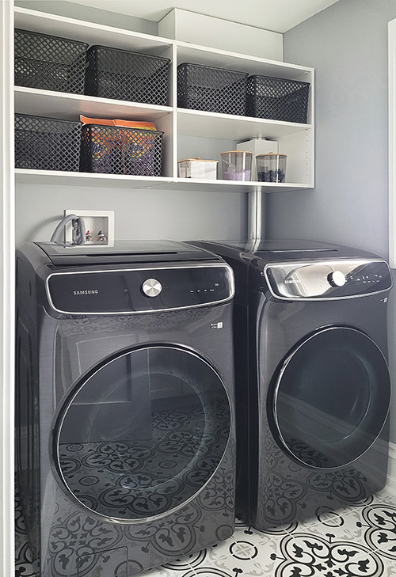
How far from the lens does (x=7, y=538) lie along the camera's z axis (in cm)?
142

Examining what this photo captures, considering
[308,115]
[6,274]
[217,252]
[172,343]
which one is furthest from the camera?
[308,115]

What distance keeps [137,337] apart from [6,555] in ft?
2.28

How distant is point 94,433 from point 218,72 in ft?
5.19

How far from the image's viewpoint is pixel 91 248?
176 centimetres

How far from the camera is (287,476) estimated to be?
185 centimetres

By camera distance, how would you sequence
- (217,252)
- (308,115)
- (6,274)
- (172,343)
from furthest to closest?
(308,115), (217,252), (172,343), (6,274)

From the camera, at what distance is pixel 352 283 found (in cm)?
188

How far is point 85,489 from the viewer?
152cm

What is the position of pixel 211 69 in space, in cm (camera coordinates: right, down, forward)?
(6, -94, 221)

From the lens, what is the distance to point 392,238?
6.72 feet

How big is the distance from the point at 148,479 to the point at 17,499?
753mm

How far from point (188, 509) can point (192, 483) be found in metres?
0.09

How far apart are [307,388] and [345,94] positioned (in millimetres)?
1319

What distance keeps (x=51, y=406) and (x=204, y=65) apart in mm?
1682

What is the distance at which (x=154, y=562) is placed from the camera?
1.65m

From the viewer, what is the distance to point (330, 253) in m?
1.98

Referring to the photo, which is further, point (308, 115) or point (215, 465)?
point (308, 115)

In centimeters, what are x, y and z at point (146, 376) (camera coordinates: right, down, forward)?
(-16, 27, 158)

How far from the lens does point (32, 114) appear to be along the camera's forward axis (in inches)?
85.5

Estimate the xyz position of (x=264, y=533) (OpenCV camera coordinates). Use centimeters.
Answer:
(24, 88, 186)

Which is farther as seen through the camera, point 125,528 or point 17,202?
point 17,202

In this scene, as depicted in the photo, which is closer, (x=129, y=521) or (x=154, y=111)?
(x=129, y=521)
